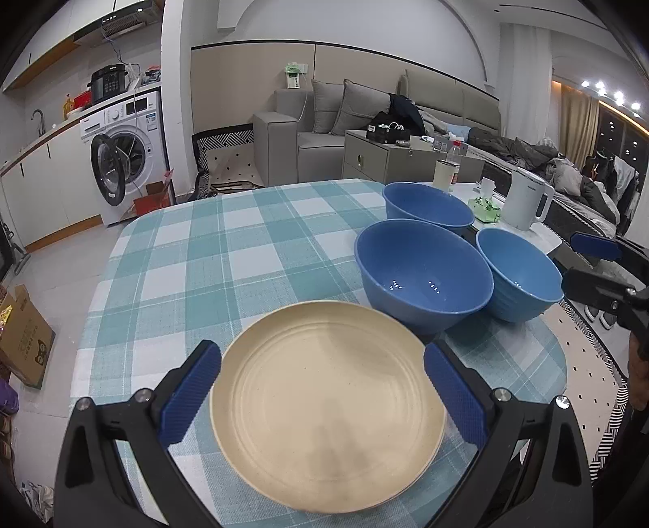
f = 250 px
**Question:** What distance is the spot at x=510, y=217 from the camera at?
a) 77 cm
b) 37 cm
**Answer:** a)

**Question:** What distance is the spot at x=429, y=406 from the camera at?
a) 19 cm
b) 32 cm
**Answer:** a)

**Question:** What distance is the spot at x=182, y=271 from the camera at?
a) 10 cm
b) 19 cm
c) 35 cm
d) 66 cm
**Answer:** c)

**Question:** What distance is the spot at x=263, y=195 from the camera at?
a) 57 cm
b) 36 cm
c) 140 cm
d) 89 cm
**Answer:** a)

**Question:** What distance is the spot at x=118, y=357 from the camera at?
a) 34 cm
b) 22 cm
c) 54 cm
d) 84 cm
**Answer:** b)

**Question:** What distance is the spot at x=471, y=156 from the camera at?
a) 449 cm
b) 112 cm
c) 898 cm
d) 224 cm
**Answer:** b)

